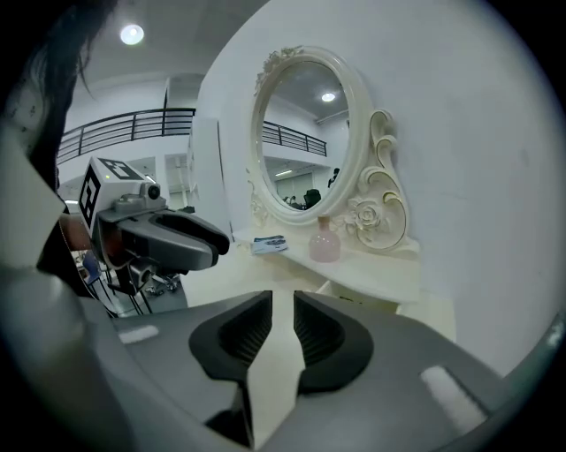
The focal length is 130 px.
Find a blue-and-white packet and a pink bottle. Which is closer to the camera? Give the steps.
Blue-and-white packet: at (269, 244), depth: about 44.5 cm
Pink bottle: at (325, 241), depth: about 29.5 cm
Comparison: 29.5 < 44.5
Closer to the camera: pink bottle
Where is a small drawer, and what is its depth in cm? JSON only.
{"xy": [354, 297], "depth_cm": 20.7}
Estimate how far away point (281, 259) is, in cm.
52.3
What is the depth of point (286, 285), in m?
0.367
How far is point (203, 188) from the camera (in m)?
1.099
